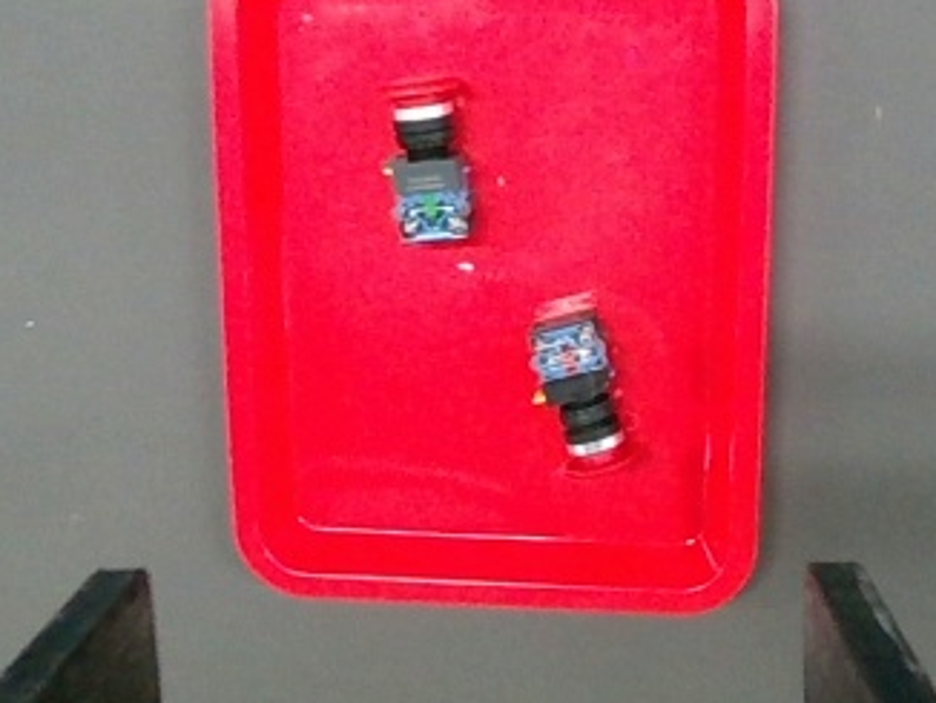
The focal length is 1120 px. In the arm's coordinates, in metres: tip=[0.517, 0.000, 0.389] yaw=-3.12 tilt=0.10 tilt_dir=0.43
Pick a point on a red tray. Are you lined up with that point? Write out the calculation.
Red tray: pixel (403, 472)
Going straight down, the gripper lands at: (609, 241)
Error right in the image ≈ -0.111 m
Error up in the image ≈ -0.122 m
Image right, in the arm's axes = (cos(yaw), sin(yaw)) = (cos(-3.12), sin(-3.12)) = (-1.000, -0.022)
Image up, in the arm's axes = (-sin(yaw), cos(yaw)) = (0.022, -1.000)
Move = error right × image right + error up × image up = -0.111 × (-1.000, -0.022) + (-0.122) × (0.022, -1.000) = (0.108, 0.124) m
Goal = tip + move = (0.517, 0.000) + (0.108, 0.124) = (0.625, 0.124) m
Distance to move = √(0.108² + 0.124²) = 0.164 m
Lined up (within 0.02 m)? 0.164 ≥ 0.02, so no
